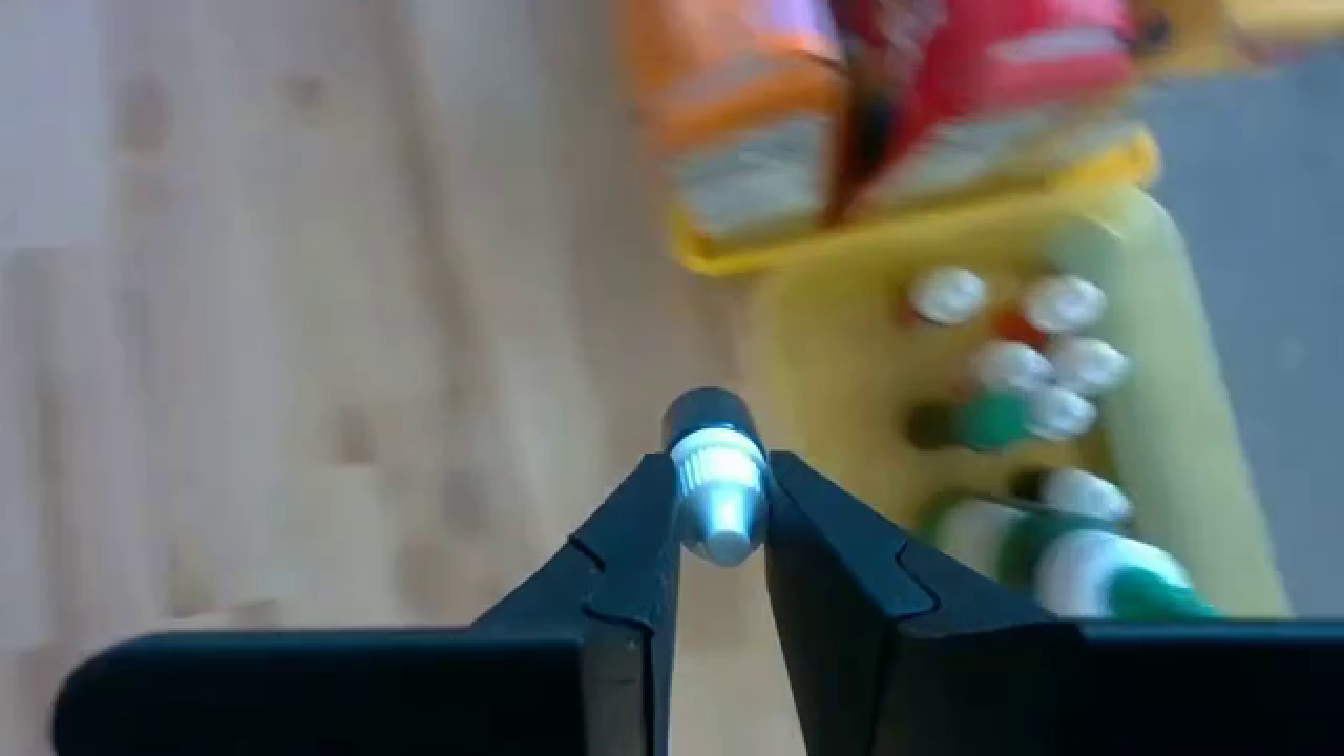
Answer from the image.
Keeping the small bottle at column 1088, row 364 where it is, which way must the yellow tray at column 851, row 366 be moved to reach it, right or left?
right
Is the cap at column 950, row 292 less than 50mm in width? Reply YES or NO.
YES
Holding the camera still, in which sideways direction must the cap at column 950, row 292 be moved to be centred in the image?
left
